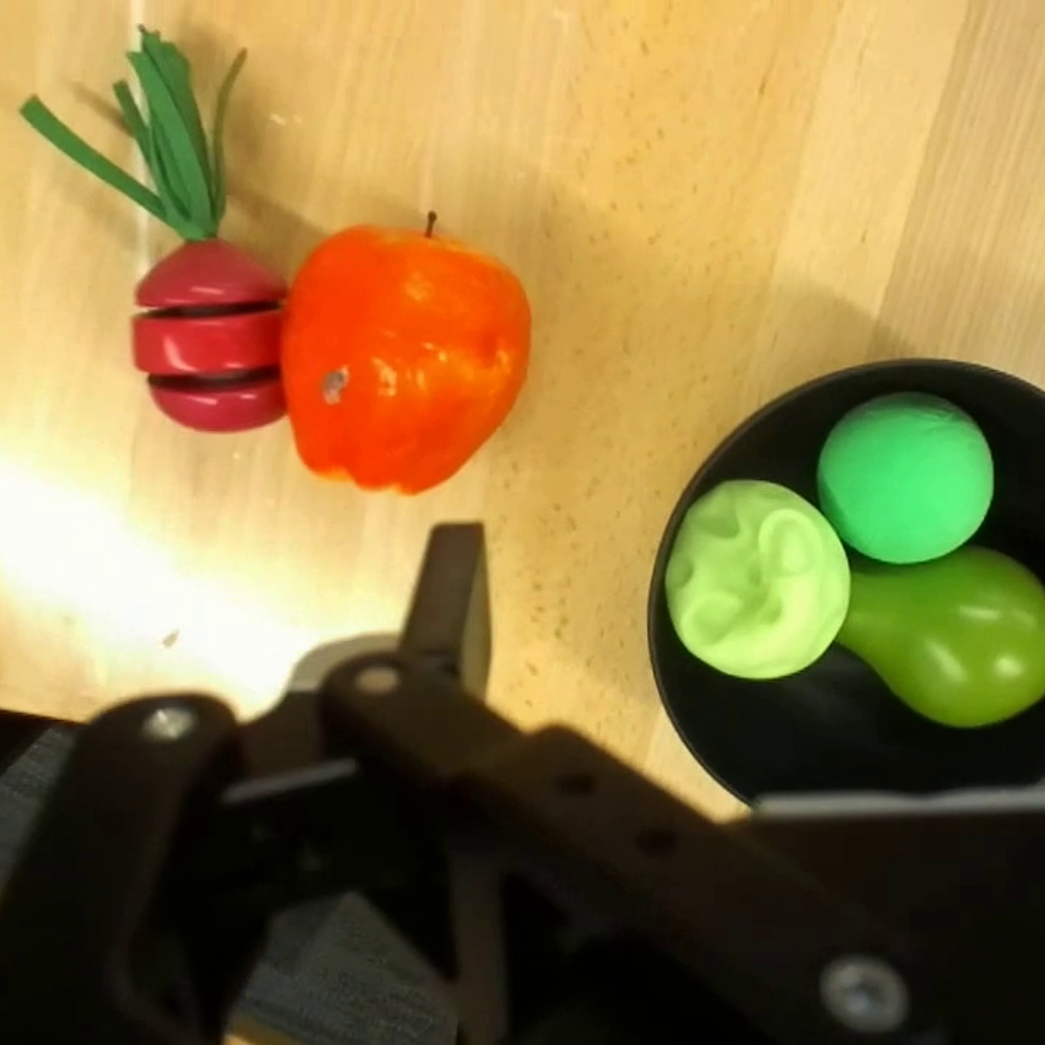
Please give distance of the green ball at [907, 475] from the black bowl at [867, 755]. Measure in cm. 13.1
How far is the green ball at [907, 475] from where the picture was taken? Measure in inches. 13.2
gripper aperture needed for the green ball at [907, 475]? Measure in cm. 5.6
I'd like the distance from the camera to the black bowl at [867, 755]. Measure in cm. 41.3
